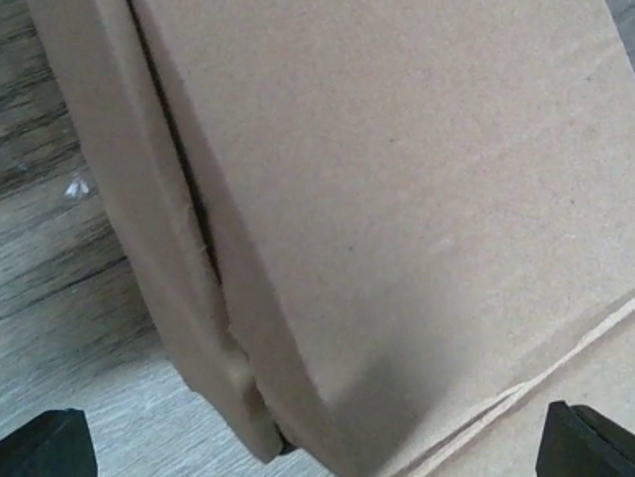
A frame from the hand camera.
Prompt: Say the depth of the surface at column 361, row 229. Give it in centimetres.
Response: 10.7

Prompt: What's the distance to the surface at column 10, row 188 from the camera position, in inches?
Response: 6.0

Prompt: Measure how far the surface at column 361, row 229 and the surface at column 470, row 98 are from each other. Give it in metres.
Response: 0.035

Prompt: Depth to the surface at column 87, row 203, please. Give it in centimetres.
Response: 16.1

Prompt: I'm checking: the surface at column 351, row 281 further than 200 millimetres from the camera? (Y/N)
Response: N.

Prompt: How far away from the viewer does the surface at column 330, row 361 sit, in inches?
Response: 4.1

